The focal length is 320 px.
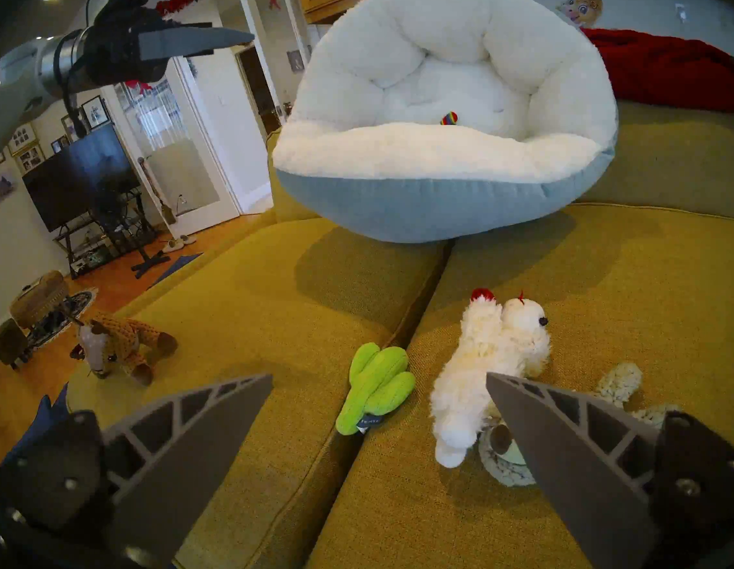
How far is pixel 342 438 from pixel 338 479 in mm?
40

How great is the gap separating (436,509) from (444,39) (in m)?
0.606

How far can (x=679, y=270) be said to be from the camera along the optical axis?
314 millimetres

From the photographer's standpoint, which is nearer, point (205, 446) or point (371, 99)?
point (205, 446)

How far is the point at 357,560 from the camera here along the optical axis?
0.208m

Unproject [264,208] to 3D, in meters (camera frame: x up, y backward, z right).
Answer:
(0.864, -3.535, -1.160)

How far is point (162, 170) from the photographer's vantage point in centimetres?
318.5

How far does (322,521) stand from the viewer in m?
0.281

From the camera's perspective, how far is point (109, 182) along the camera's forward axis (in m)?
3.212

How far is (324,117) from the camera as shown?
51.5 centimetres

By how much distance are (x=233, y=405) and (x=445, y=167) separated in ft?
1.067

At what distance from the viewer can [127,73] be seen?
0.257 meters

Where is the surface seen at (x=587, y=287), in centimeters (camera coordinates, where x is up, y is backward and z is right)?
(-0.2, -33.9, 25.8)

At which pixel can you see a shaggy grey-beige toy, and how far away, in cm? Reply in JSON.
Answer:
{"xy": [620, 378], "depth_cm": 21.9}

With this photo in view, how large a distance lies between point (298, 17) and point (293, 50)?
0.904 feet

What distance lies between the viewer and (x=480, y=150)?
341 millimetres

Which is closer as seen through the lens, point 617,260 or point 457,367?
point 457,367
